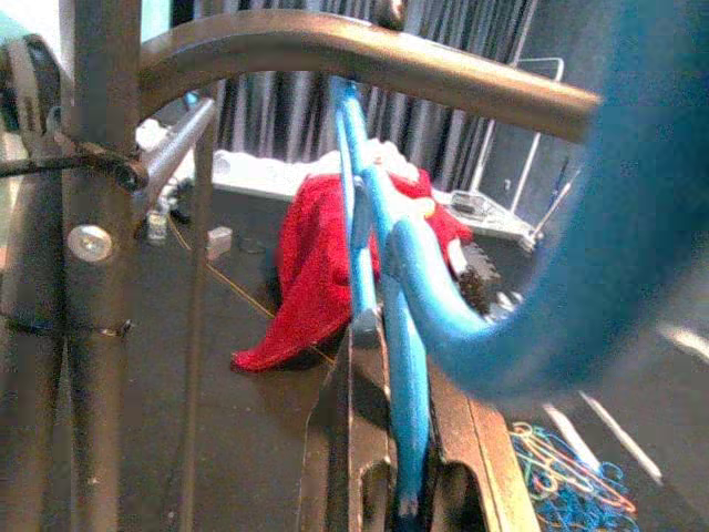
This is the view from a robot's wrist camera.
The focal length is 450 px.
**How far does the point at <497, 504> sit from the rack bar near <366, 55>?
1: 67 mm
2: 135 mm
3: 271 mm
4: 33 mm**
2: 135 mm

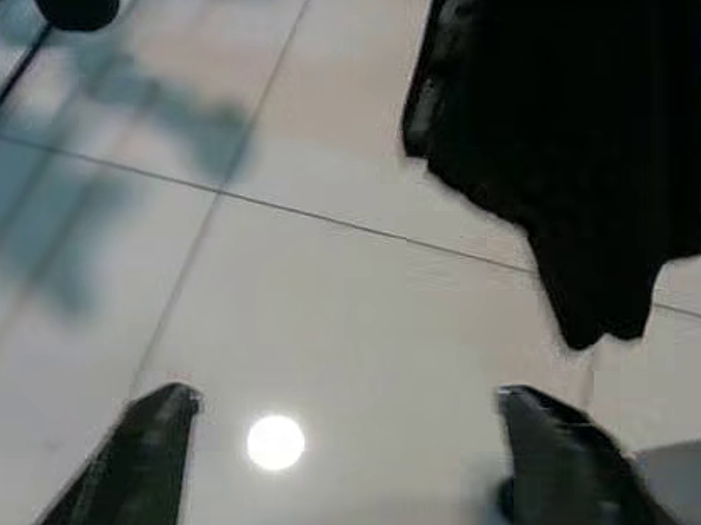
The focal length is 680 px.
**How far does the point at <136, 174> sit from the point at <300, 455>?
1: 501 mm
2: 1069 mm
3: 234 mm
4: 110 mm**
1: 501 mm

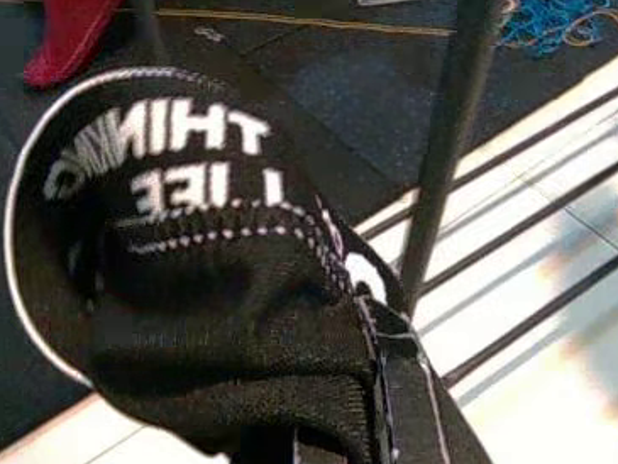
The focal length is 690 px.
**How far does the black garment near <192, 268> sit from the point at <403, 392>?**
29 mm

